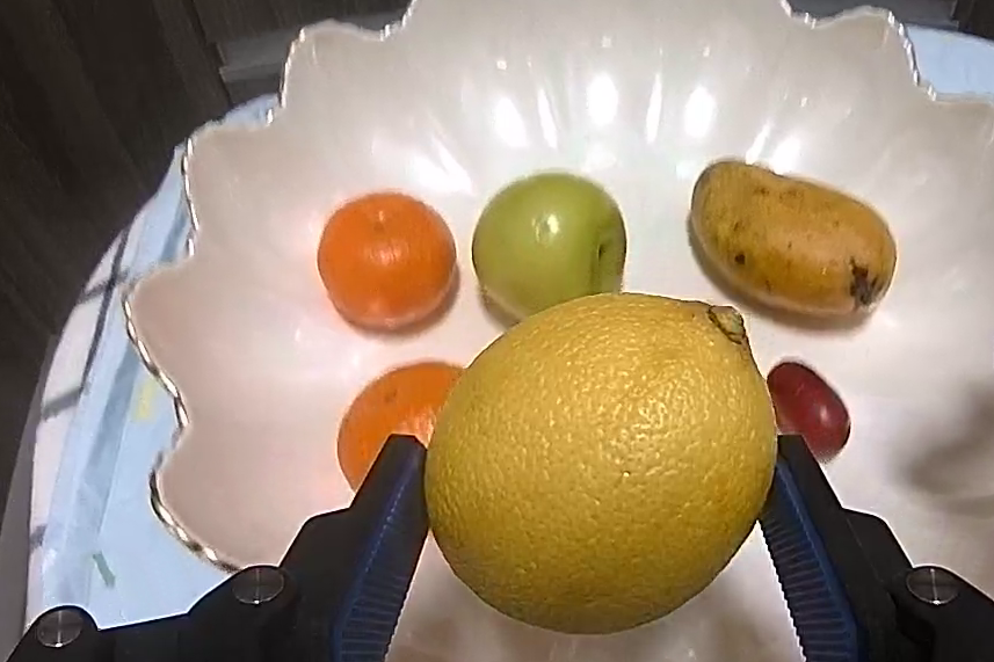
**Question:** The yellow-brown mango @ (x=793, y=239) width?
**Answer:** 4.6 cm

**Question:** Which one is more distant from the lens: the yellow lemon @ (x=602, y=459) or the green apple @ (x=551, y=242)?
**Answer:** the green apple

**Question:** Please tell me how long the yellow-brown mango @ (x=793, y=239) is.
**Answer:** 7.2 cm

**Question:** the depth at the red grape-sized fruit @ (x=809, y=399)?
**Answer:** 20.2 cm

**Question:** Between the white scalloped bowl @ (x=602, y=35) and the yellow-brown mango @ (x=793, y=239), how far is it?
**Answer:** 12.3 cm

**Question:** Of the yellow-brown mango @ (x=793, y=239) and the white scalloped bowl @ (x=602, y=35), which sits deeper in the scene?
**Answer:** the white scalloped bowl

